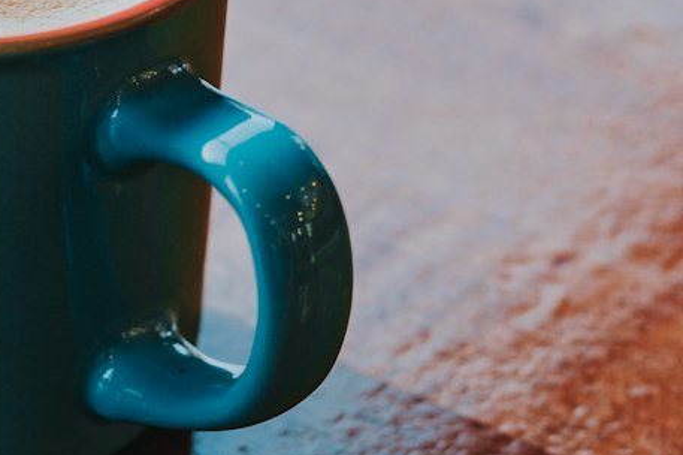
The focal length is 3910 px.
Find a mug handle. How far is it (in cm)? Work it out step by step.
Location: (275, 249)
Opposite edges: (212, 87), (235, 428)
Apparent span = √((235 − 212)² + (428 − 87)²) = 342 px
Physical span ≈ 4.4 cm
Distance = focal length × physical span / apparent span = 3910 × 4.4 / 342 = 50.3 cm
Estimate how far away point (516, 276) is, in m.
0.595
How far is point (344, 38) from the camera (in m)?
0.641
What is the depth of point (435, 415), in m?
0.568
